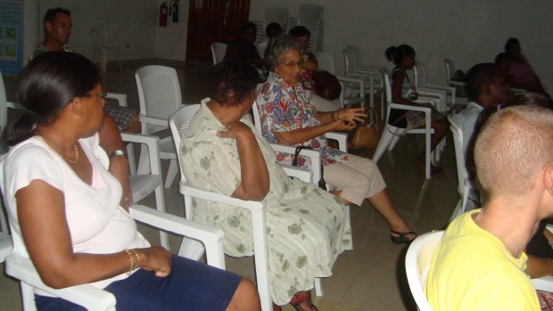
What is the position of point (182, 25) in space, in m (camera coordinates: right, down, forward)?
(-2.01, -2.79, 10.08)

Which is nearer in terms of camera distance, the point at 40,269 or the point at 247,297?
the point at 40,269

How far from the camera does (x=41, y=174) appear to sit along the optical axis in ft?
3.55

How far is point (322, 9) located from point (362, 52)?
3.57ft

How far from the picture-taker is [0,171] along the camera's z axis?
1177 millimetres

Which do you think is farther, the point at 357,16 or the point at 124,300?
the point at 357,16

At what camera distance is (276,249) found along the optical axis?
69.5 inches

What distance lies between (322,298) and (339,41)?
727 centimetres

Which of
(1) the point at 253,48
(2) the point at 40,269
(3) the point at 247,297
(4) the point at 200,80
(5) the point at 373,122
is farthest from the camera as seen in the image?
(4) the point at 200,80

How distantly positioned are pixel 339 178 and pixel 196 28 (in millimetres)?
8351

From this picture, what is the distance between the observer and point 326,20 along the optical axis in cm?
880

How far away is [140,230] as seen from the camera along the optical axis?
8.61 ft

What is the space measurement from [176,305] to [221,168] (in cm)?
62

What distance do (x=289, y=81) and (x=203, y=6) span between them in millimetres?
7947

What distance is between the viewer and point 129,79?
7656 millimetres

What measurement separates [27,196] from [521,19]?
8187 millimetres

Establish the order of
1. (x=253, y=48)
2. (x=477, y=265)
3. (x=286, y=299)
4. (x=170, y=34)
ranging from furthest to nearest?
(x=170, y=34)
(x=253, y=48)
(x=286, y=299)
(x=477, y=265)

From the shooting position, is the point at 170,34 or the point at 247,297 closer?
the point at 247,297

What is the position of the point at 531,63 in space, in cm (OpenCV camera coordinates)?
(412, -149, 762)

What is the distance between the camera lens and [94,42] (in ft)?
27.2

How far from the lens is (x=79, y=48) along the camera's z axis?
8.20 metres

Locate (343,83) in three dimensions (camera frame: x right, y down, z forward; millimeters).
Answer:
(852, -914, 5957)

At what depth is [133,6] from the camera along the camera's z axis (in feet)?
30.3
